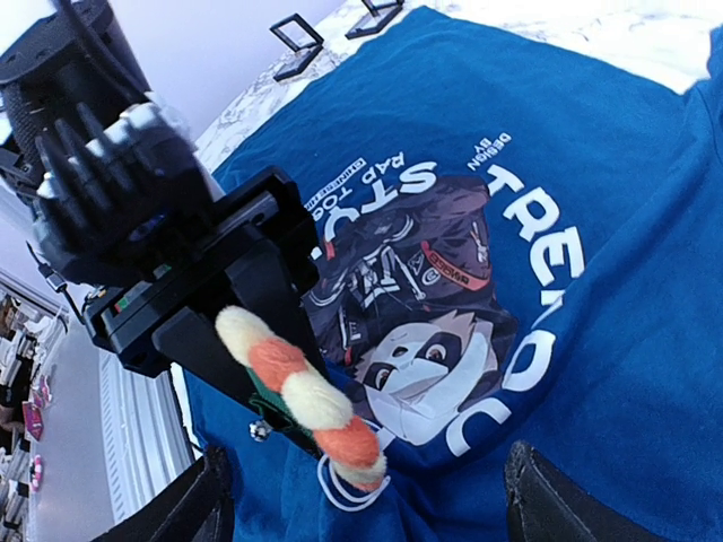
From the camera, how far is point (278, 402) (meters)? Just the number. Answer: 0.10
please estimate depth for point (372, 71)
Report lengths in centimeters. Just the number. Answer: 39
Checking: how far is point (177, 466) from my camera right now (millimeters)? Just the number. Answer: 272
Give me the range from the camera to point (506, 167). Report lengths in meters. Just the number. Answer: 0.22
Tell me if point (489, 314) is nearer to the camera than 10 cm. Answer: no
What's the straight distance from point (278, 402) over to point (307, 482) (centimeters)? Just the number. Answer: 11
